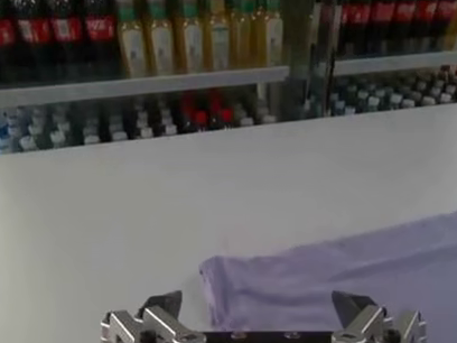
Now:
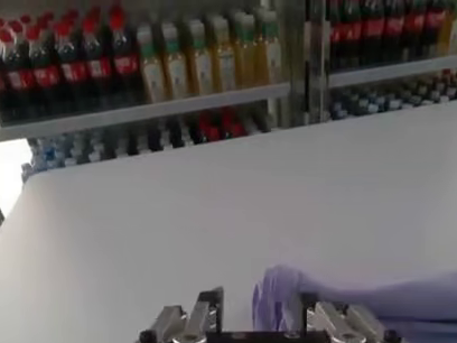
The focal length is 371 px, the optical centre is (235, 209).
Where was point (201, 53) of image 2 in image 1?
[190, 22]
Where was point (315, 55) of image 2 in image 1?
[321, 38]
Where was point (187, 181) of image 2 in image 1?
[191, 182]
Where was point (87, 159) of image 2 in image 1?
[49, 140]
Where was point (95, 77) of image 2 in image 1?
[61, 41]
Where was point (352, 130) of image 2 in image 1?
[390, 126]
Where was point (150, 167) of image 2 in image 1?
[138, 160]
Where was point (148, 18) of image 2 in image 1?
out of view
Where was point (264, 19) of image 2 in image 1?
out of view
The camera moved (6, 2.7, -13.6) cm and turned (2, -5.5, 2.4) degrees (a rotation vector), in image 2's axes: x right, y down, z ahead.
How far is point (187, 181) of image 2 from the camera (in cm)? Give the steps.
Same point in image 1: (191, 182)
Lens distortion: small
With the camera's turn undone = (191, 182) rotated by (-2, 5.5, -2.4) degrees = (226, 196)
Parallax in x = 226 - 187 = 39 px
Pixels from centre = 226 - 235 = -9 px
Depth = (focal length * move right - pixels from centre * move ahead) / parallax = (371 * 6 - (-9) * (-13.6)) / 39 = (2226 - 122.4) / 39 = 2103.6 / 39 = 53.9 cm
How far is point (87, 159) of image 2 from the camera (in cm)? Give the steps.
Same point in image 1: (49, 140)
Lens distortion: small
With the camera's turn undone = (49, 140) rotated by (-2, 5.5, -2.4) degrees = (90, 163)
Parallax in y = 163 - 159 = 4 px, too small to triangulate
Depth by eye: about 118.4 cm
